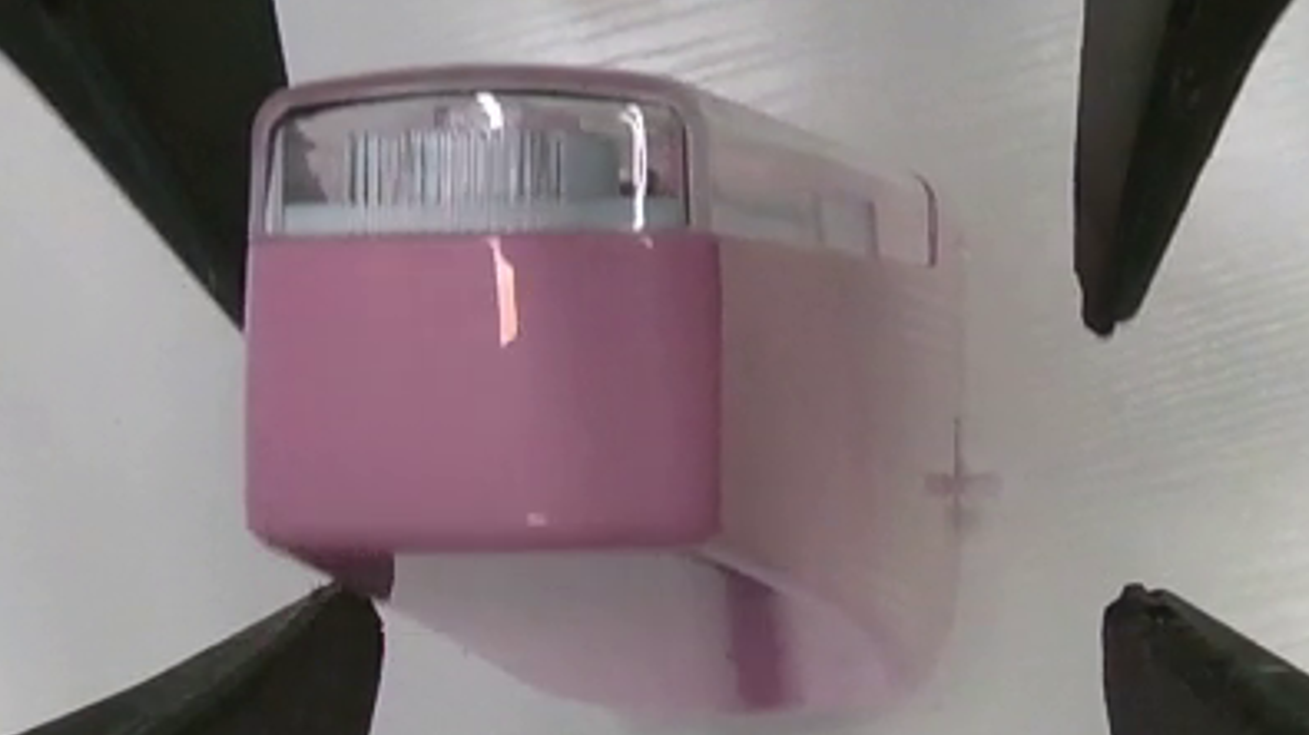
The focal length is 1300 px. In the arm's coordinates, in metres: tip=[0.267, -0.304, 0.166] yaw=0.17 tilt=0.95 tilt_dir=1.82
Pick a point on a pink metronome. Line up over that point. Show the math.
Pink metronome: at (604, 349)
Going straight down, the gripper lands at: (845, 590)
Offset right in the image ≈ -0.004 m
Offset up in the image ≈ 0.024 m
Image right, in the arm's axes = (cos(yaw), sin(yaw)) = (cos(0.17), sin(0.17)) = (0.986, 0.169)
Image up, in the arm's axes = (-sin(yaw), cos(yaw)) = (-0.169, 0.986)
Move = offset right * image right + offset up * image up = -0.004 * (0.986, 0.169) + 0.024 * (-0.169, 0.986) = (-0.008, 0.023) m
Target = tip + move = (0.267, -0.304) + (-0.008, 0.023) = (0.259, -0.281) m
Length of the move = sqrt((-0.008)^2 + 0.023^2) = 0.024 m
Lined up to begin with (within 0.02 m)? 0.024 >= 0.02, so no
